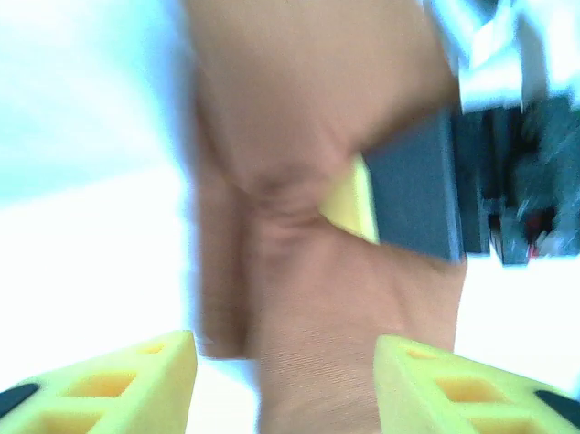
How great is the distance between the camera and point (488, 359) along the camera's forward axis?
296 mm

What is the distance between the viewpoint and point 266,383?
0.203 metres

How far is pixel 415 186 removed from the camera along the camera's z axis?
0.520 feet

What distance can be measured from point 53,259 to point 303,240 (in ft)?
0.437

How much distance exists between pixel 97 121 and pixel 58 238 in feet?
0.213

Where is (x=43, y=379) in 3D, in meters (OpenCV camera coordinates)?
(-0.046, 0.030, 0.065)

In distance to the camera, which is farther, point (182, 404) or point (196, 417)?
point (196, 417)

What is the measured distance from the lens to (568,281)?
34.0 cm

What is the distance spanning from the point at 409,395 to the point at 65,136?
19.6cm

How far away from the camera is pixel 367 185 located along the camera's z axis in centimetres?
17.7

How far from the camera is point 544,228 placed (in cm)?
13.0

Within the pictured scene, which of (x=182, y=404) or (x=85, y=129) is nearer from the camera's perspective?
(x=182, y=404)

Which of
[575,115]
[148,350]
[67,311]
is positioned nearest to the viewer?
[148,350]

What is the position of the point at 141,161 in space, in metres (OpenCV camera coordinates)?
(-0.082, -0.031, 0.197)

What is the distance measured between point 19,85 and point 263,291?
165 millimetres

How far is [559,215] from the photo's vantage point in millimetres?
125

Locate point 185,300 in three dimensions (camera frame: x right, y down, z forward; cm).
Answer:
(-6.0, 4.7, 20.4)

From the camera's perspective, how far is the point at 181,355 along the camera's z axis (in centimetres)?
7.9

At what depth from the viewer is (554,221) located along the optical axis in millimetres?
127

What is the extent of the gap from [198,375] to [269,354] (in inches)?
1.68

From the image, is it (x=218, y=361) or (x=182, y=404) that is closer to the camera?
(x=182, y=404)

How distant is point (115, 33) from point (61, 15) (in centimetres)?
2.6

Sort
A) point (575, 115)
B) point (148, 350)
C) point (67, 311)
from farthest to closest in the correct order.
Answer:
point (67, 311) > point (575, 115) > point (148, 350)
